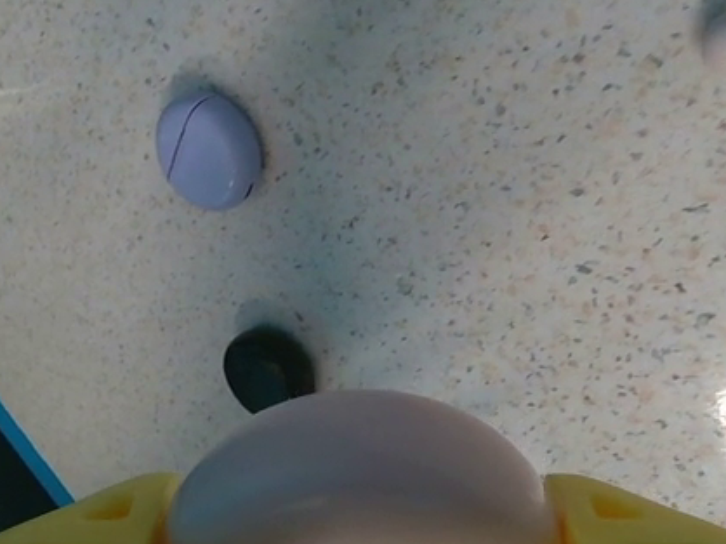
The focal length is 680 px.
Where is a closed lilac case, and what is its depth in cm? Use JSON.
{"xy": [207, 152], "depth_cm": 27.0}
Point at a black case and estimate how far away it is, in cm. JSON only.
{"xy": [266, 367], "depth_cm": 31.1}
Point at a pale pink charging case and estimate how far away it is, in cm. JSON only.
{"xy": [360, 525], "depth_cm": 7.2}
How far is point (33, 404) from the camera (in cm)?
54.3
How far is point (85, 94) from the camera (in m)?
0.331
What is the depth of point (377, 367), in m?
0.297
